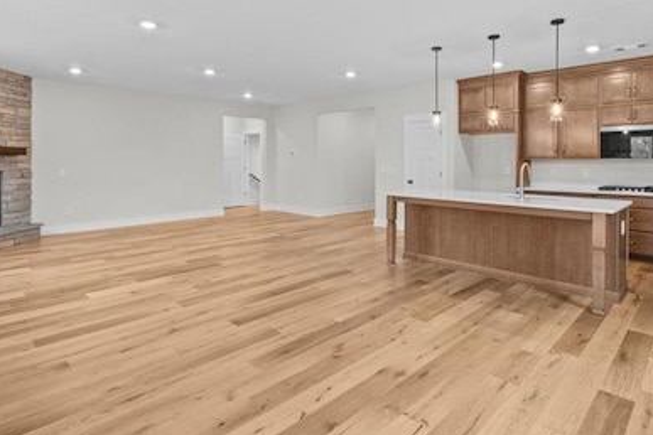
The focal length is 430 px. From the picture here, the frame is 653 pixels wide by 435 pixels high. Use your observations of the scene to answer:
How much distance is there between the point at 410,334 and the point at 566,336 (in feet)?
3.66

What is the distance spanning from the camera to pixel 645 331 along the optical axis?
3.08 metres

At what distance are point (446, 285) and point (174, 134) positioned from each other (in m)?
6.74

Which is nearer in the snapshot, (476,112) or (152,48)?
(152,48)

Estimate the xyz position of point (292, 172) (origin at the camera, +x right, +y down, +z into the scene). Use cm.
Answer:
(-73, -110, 1002)

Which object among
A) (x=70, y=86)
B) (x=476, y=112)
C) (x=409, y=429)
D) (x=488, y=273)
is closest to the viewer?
(x=409, y=429)

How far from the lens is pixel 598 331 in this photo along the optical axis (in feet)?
10.2

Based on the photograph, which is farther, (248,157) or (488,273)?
(248,157)

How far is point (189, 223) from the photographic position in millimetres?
8699

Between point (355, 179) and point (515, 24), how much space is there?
655 centimetres

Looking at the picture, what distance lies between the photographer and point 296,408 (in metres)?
2.32

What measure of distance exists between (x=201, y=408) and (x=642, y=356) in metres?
2.69

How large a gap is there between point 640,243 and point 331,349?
425 cm

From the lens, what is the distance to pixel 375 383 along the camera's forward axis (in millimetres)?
2529

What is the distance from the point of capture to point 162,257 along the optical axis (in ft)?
18.9

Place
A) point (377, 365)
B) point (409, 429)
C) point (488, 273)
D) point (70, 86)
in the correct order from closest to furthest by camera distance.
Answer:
point (409, 429)
point (377, 365)
point (488, 273)
point (70, 86)

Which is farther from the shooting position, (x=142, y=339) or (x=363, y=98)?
(x=363, y=98)

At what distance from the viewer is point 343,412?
228 centimetres

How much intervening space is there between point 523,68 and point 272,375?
5265mm

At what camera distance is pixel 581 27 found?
3.81m

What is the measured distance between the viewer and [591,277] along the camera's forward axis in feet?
12.3

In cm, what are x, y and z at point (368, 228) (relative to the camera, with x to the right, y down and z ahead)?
(81, 15, 776)

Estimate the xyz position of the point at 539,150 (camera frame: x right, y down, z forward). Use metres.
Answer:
(3.13, -0.99, 5.91)
